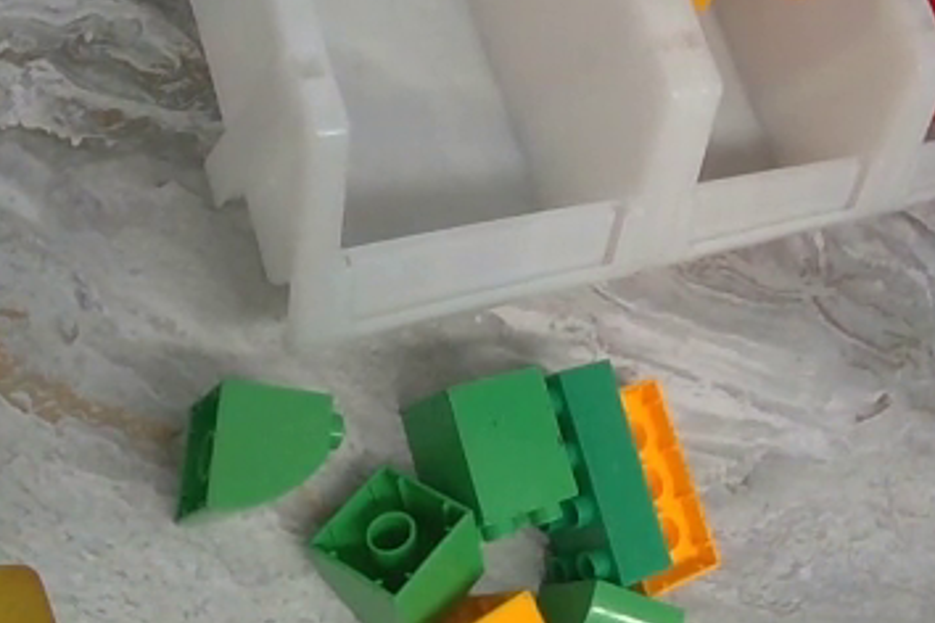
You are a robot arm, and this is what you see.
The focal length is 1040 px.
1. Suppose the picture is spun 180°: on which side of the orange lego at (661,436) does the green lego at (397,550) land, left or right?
right
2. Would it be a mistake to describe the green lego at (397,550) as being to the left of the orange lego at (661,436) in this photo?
no
